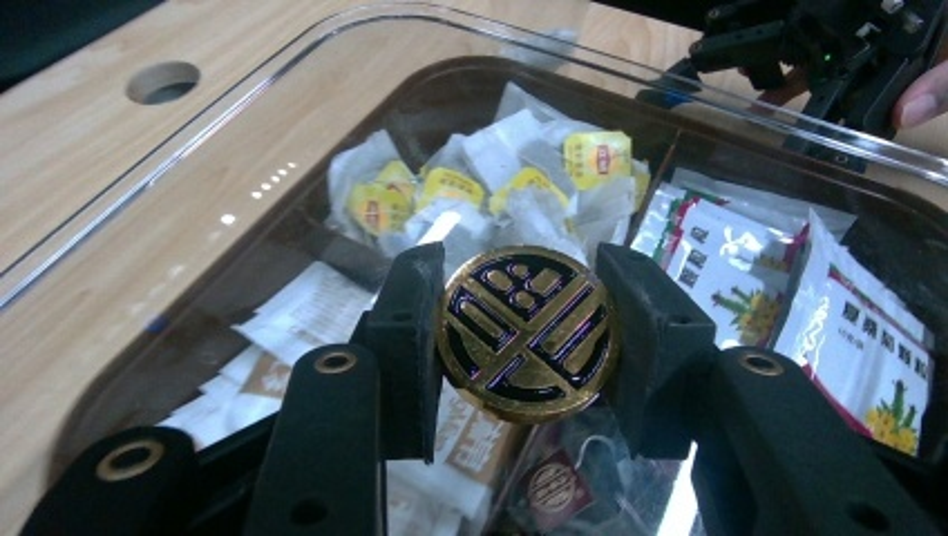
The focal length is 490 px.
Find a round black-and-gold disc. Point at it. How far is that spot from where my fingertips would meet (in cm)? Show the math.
Where the fingertips would meet: at (515, 300), depth: about 11.4 cm
Round black-and-gold disc: at (526, 333), depth: about 9.0 cm
Ahead = object depth - fingertip depth = 9.0 - 11.4 = -2.4 cm
Right of the fingertips: about 0.0 cm
Down from the fingertips: about 0.5 cm
Straight-line distance = sqrt(ahead^2 + right^2 + down^2) = sqrt((-2.4)^2 + 0.0^2 + 0.5^2) = 2.5 cm
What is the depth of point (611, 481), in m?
0.16
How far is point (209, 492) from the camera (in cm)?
6.4
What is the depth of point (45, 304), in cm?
23.8
